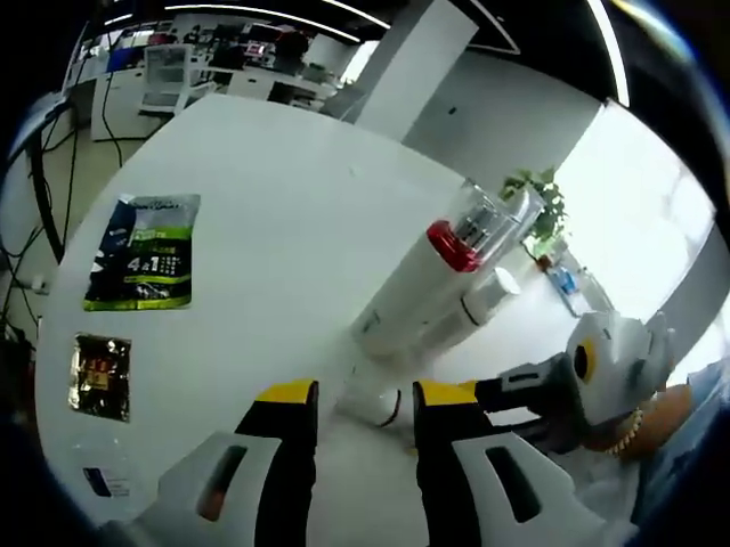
### Which object lies further away from the lens, the spot at (413, 168) or the spot at (199, 264)?
the spot at (413, 168)

### Who's farther from the camera here, the spot at (234, 407) or the spot at (430, 213)?
the spot at (430, 213)

### Of the two, the spot at (254, 354) and the spot at (403, 109), which one is farther back?
the spot at (403, 109)

### I'd like the distance from the camera to the spot at (378, 128).
254.4 cm

### Distance between the spot at (199, 264) and the spot at (254, 354) please
10.0 cm

